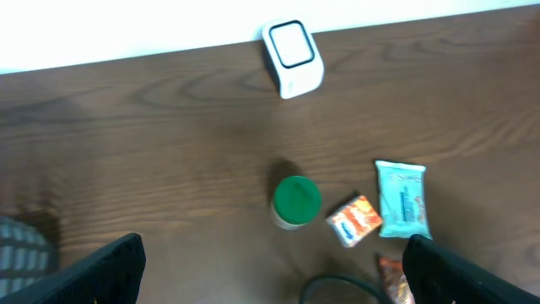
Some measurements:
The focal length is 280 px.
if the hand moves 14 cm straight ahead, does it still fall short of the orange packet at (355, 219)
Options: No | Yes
Yes
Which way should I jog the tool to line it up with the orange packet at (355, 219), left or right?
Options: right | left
right
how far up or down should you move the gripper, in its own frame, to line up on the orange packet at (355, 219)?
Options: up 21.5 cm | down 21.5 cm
down 21.5 cm
